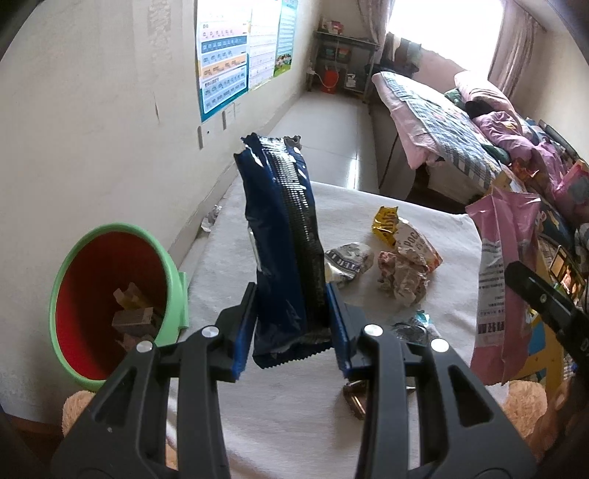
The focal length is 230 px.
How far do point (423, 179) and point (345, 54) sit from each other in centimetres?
227.8

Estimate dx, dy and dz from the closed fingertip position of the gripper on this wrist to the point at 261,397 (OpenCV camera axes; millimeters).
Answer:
(-33, 143, 65)

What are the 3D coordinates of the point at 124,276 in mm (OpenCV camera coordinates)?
(-317, 86, 335)

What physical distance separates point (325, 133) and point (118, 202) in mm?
1400

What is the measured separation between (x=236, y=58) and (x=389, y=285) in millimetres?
932

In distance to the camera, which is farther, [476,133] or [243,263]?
[476,133]

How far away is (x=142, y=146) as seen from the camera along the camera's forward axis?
44.1 cm

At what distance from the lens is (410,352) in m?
0.067

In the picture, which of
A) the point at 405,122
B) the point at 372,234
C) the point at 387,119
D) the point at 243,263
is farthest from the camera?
the point at 387,119

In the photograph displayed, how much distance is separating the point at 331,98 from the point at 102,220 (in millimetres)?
2302

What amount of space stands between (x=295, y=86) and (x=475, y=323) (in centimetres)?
204.6

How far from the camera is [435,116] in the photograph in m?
0.781

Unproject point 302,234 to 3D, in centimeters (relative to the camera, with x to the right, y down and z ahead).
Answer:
(0.4, 0.1, 9.2)

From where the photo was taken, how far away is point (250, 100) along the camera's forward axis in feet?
3.211

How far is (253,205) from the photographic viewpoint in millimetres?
93

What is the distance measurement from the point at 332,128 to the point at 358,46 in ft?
4.714

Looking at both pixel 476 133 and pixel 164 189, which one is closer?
pixel 164 189

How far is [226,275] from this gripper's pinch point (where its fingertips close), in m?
0.177

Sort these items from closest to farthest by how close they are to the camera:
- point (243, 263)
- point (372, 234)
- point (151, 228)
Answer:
point (243, 263) < point (372, 234) < point (151, 228)

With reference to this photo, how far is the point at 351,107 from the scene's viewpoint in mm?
1952

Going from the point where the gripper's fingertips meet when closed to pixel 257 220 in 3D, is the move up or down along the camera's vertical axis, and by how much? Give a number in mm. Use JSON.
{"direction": "up", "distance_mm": 39}

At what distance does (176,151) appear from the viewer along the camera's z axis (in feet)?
1.922

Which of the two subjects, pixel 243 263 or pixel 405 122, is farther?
pixel 405 122

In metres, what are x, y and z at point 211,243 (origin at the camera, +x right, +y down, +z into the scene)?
(-0.116, 0.018, 0.310)

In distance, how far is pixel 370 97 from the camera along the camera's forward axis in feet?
6.834

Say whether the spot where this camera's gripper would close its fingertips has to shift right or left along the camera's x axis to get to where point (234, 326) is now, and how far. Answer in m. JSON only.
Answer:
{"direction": "left", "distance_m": 0.023}

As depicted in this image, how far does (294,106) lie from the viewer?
69.69 inches
